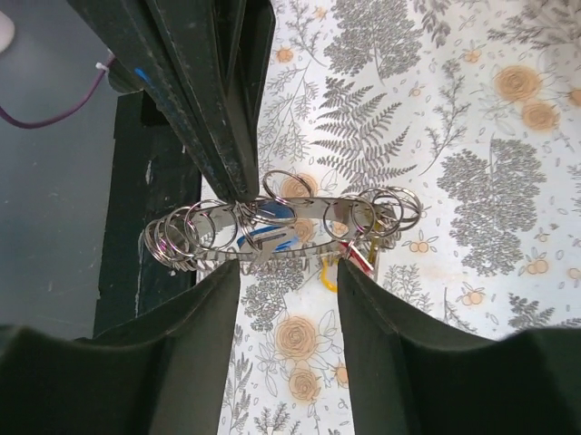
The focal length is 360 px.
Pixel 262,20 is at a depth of 13.6 cm.
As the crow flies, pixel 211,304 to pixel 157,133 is 40.0 cm.
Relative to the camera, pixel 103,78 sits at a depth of 49.6 cm.
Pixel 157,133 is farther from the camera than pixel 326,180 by 7.5 cm.
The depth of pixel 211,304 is 9.7 cm.
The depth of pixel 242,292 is 36.3 cm.
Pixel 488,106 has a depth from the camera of 34.6 cm.
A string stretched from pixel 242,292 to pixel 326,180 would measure 14.3 cm.
